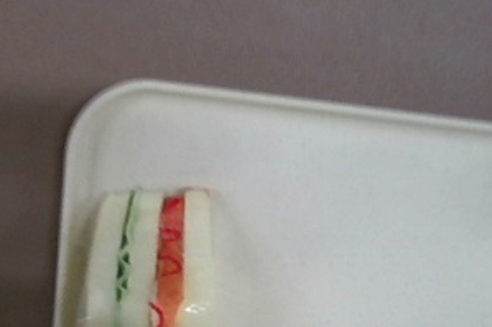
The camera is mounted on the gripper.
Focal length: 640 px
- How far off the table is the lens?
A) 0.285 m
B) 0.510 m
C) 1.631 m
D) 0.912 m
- A) 0.285 m
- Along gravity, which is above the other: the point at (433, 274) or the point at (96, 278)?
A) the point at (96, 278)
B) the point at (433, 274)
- A) the point at (96, 278)
